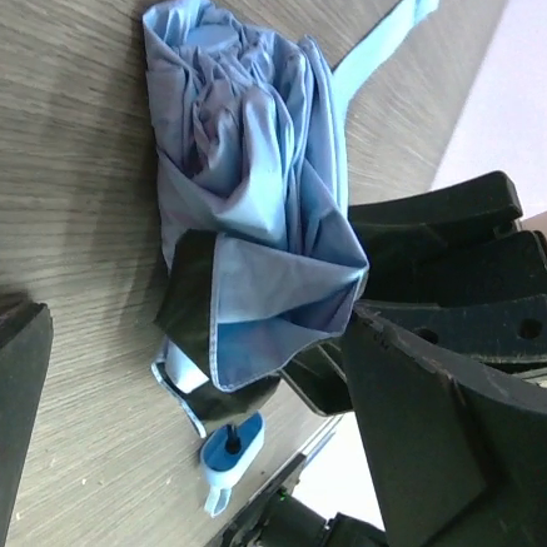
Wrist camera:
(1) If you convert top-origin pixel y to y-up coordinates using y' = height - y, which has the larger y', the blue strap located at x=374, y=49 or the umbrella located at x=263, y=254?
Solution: the blue strap
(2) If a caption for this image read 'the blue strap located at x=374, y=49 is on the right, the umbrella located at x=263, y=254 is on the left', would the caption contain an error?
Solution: no
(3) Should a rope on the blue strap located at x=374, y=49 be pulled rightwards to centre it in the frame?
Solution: no
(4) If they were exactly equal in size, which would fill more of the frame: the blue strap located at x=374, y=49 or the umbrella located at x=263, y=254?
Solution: the umbrella
